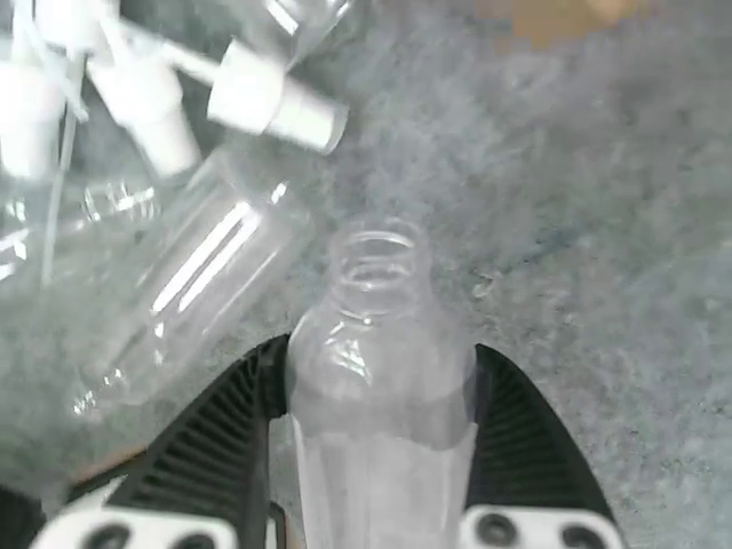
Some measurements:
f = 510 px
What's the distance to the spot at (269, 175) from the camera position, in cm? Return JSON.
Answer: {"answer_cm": 19.4}
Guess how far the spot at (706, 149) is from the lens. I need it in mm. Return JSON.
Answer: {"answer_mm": 207}
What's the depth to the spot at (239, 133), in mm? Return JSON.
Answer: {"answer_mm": 188}
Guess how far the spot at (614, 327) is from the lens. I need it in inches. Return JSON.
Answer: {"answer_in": 8.9}
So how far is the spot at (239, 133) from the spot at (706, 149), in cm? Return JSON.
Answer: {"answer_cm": 18.3}
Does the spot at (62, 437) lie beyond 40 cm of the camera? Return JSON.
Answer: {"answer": false}
